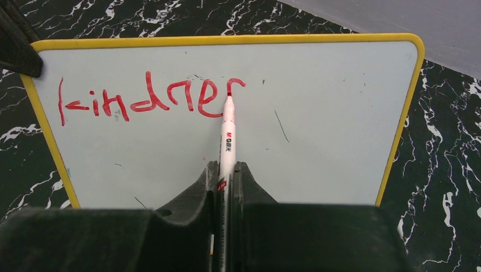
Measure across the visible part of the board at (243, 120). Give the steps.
Actual size ≈ 29.2 cm
Endpoints: (40, 124), (406, 118)
Apparent size = √((406 − 40)² + (124 − 118)²) = 366 px
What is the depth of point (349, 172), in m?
0.236
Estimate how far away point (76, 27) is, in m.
0.431
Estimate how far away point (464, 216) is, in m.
0.326
